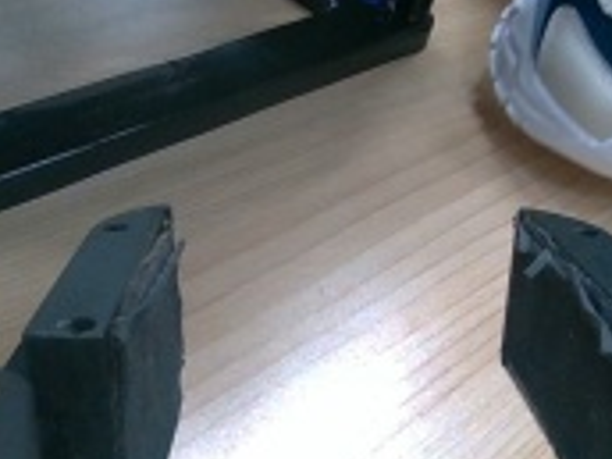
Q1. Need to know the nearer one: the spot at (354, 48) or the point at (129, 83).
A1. point at (129, 83)

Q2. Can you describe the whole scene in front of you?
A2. I see a light wooden surface with visible grain and a bright patch of reflected light near the bottom. A long black bar runs across the upper left, and part of a white object with a scalloped edge and dark blue areas shows at the upper right. My two dark gripper fingers are open at the left and right edges.

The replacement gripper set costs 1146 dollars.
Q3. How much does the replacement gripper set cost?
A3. The replacement gripper set costs 1146 dollars.

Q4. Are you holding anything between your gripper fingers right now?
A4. No, nothing is held.

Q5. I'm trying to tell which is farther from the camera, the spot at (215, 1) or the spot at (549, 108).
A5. spot at (215, 1)

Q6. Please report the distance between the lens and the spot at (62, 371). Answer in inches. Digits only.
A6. 3.0

